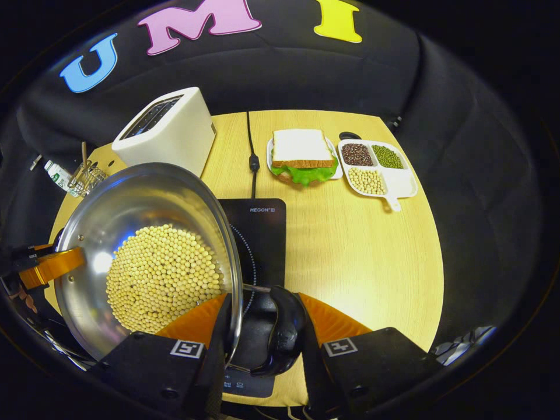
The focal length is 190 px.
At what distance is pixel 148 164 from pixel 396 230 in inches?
14.14

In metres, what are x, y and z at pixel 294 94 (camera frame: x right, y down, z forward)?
(0.061, -0.449, 0.532)

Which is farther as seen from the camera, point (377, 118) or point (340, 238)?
point (377, 118)

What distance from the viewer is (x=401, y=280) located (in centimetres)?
22.5

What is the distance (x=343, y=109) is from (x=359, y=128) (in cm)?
28.0

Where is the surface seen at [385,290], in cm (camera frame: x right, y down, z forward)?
(15.7, 12.9, 22.1)

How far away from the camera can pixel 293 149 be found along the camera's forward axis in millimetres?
308

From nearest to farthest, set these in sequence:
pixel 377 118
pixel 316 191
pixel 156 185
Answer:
pixel 156 185 → pixel 316 191 → pixel 377 118

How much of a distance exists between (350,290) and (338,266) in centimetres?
4.4

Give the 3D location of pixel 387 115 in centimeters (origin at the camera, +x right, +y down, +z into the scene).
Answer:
(47.8, -46.2, 62.2)

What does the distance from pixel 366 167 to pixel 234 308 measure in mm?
327

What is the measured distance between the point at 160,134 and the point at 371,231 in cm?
35.7

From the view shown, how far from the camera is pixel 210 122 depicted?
37.4 centimetres

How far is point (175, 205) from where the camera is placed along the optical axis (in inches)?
7.13

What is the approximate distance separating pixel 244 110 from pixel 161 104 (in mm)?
363

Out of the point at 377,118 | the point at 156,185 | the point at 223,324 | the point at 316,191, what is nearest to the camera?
the point at 223,324

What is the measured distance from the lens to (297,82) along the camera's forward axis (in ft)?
1.59

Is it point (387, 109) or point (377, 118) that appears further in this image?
point (387, 109)

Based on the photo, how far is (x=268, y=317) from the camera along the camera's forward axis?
7.06 inches

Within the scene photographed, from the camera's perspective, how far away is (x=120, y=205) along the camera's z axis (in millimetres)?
175

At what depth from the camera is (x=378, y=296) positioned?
0.22 meters

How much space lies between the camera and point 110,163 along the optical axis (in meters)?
0.43

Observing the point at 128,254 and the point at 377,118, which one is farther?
the point at 377,118
